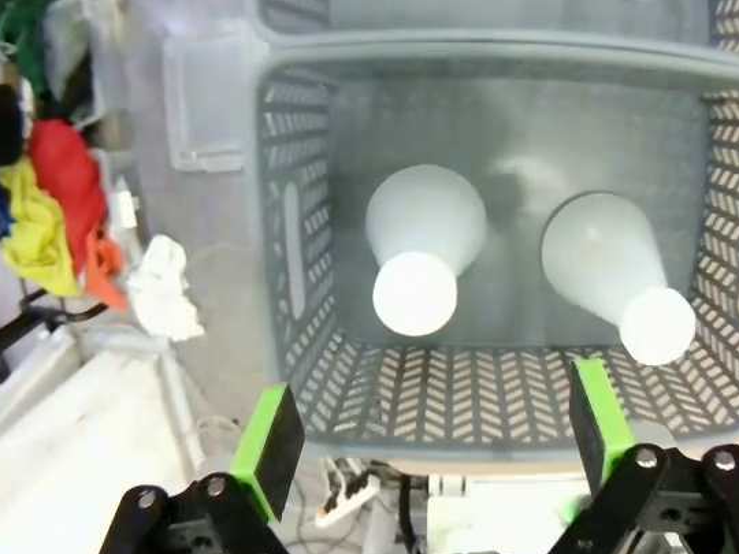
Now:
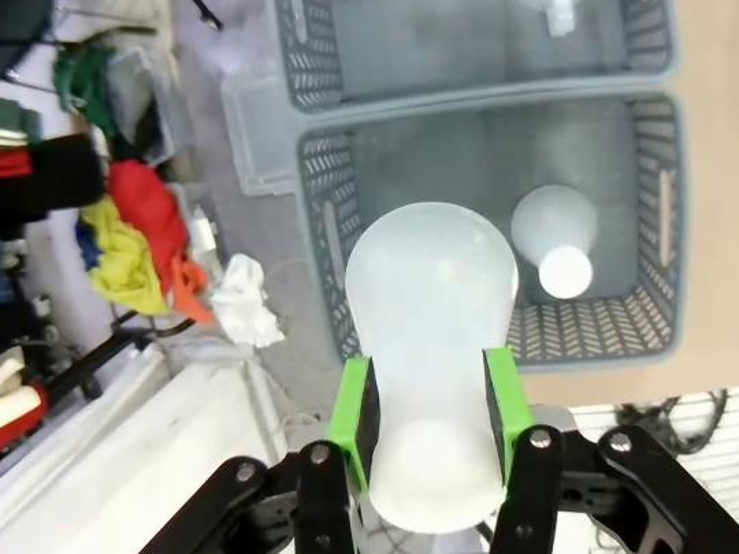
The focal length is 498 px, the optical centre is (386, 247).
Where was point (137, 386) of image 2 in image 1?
[43, 373]
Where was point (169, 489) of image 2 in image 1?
[71, 494]
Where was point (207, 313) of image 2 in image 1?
[121, 299]
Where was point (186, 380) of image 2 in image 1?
[96, 371]
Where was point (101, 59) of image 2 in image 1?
[41, 4]
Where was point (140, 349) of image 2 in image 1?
[50, 331]
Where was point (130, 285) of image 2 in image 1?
[41, 260]
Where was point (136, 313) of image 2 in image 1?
[46, 292]
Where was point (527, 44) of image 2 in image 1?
[593, 2]
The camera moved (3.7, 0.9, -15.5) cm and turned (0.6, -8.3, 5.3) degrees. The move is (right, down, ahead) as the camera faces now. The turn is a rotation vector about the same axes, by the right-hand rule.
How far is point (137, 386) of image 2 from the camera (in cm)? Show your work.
Match in image 1: (43, 373)
Lens distortion: too large to triangulate
Estimated depth ≈ 158.1 cm
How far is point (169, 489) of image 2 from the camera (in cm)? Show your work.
Match in image 1: (71, 494)
Lens distortion: too large to triangulate
Estimated depth ≈ 123.4 cm
